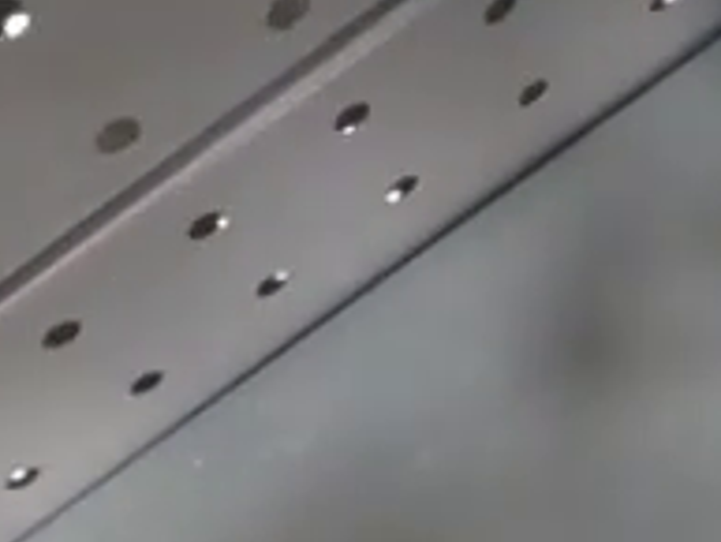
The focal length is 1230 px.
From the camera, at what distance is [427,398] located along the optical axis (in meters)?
0.20

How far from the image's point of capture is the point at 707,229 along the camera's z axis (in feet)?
0.66

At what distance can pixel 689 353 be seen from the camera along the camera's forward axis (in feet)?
0.64

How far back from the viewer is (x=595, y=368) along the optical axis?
0.20 metres
